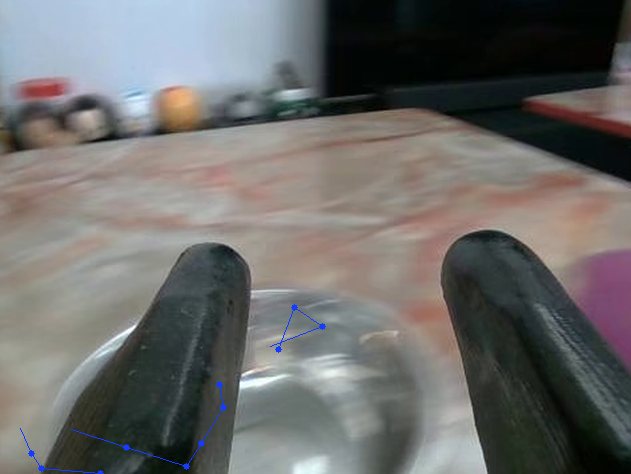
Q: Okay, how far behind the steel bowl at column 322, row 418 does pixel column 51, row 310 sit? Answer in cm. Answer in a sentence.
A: Relative to the steel bowl at column 322, row 418, pixel column 51, row 310 is further back by 11.4 cm.
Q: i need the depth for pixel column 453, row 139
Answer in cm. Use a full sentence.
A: The distance from the camera to pixel column 453, row 139 comes out to 74.4 cm.
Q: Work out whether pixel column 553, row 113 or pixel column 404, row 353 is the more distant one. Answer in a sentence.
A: Between pixel column 553, row 113 and pixel column 404, row 353, the greater distance from the camera belongs to pixel column 553, row 113.
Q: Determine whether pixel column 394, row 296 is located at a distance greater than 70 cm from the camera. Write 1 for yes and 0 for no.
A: 0
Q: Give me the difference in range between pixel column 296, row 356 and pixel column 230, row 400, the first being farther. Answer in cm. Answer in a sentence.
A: From the viewpoint, pixel column 296, row 356 is farther than pixel column 230, row 400 by approximately 16.3 cm.
